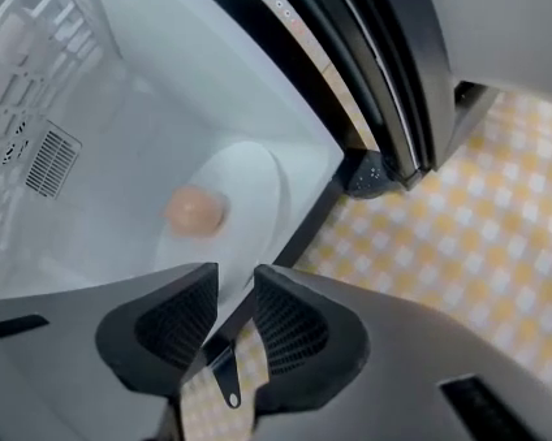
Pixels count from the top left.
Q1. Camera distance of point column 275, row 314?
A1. Point column 275, row 314 sits 4.1 in from the camera.

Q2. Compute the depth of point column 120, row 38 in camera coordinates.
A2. The distance from the camera to point column 120, row 38 is 3.3 in.

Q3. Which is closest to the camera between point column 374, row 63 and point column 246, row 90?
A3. In this photo, of point column 374, row 63 and point column 246, row 90, the one closer to the camera is point column 374, row 63.

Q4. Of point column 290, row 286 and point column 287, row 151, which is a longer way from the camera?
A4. Between point column 287, row 151 and point column 290, row 286, the one that lies farther from the camera is point column 287, row 151.

